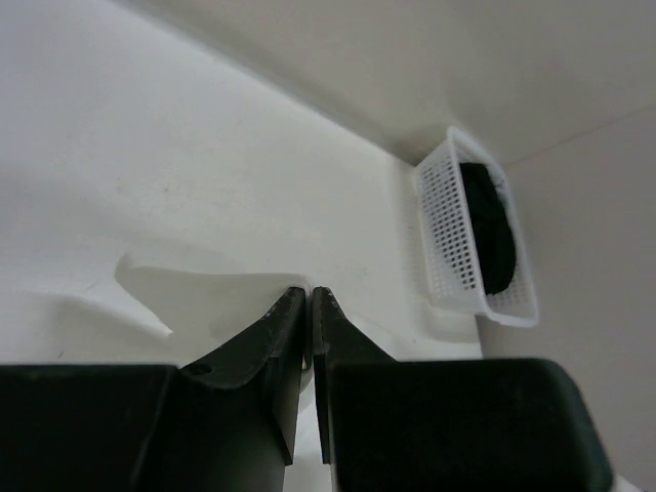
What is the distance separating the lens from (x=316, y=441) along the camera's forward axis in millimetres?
439

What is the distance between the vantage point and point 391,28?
50.8 cm

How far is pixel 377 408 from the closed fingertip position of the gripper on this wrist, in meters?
0.115

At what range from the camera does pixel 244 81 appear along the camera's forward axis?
517mm

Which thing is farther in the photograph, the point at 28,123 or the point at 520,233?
the point at 520,233

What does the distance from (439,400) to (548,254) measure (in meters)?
0.867

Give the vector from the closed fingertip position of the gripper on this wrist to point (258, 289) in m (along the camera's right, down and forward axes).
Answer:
(-0.063, 0.025, 0.293)

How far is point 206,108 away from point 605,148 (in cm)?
71.3

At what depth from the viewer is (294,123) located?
1.857ft

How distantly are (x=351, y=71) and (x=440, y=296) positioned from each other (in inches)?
15.24

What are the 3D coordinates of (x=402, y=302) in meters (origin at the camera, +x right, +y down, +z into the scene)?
(0.129, 0.080, 0.628)

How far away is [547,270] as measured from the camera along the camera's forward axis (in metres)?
0.776

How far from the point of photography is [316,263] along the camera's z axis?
1.696ft

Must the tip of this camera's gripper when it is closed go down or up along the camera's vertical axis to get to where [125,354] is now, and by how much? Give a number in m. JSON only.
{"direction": "down", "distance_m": 0.068}

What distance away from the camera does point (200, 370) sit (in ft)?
0.246

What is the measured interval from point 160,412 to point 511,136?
2.807 ft

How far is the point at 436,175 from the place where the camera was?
0.719m

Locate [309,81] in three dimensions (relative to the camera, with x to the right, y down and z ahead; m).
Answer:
(-0.017, -0.252, 0.590)

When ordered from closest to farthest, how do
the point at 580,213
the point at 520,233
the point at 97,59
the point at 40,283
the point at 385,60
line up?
the point at 40,283 < the point at 97,59 < the point at 385,60 < the point at 580,213 < the point at 520,233

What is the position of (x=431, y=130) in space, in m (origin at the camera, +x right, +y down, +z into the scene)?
(0.202, -0.221, 0.729)

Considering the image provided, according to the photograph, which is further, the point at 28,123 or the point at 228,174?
the point at 228,174

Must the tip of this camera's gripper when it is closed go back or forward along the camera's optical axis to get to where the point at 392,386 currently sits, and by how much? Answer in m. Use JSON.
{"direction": "back", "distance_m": 0.116}

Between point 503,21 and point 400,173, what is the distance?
0.292 meters

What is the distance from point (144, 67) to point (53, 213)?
193 mm

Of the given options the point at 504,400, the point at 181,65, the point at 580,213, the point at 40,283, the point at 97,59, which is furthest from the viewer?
the point at 580,213

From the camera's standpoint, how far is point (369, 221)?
627 mm

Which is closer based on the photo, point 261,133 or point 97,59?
point 97,59
